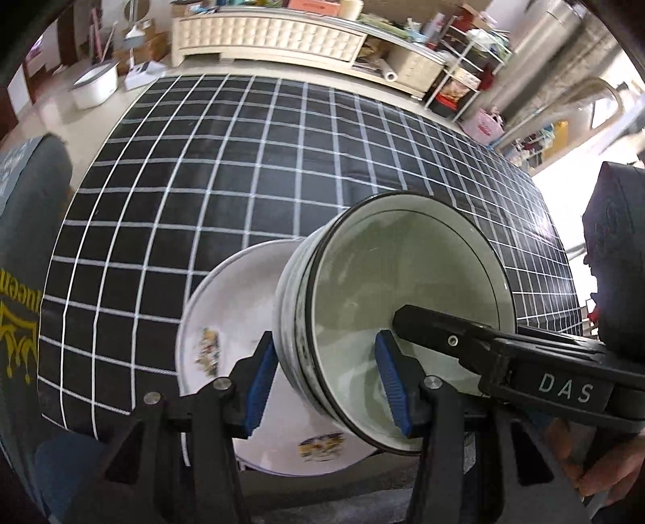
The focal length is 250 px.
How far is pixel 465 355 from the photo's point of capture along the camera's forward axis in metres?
0.08

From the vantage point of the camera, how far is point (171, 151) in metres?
0.23

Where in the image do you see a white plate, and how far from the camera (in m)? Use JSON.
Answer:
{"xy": [229, 322], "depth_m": 0.165}

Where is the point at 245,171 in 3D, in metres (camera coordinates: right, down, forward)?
(-0.089, -0.109, 0.248)

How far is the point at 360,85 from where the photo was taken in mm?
1193

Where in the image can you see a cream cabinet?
(265, 36)

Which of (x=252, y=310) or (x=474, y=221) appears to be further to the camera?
(x=474, y=221)

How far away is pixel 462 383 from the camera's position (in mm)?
98

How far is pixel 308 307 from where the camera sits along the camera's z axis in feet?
0.24

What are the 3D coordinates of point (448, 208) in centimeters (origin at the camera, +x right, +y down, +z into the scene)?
(5.6, -2.8, 10.0)

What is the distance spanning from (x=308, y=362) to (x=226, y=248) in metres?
0.17

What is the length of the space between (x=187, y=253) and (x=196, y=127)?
0.609 feet

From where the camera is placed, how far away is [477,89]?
109.7 cm

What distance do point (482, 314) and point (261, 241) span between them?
190 mm

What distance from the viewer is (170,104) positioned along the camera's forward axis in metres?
0.26

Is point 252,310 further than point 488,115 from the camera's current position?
No

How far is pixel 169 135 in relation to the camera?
236 millimetres

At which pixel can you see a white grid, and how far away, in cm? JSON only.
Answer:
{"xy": [281, 161], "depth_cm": 26.7}

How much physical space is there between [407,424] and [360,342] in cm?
5.4
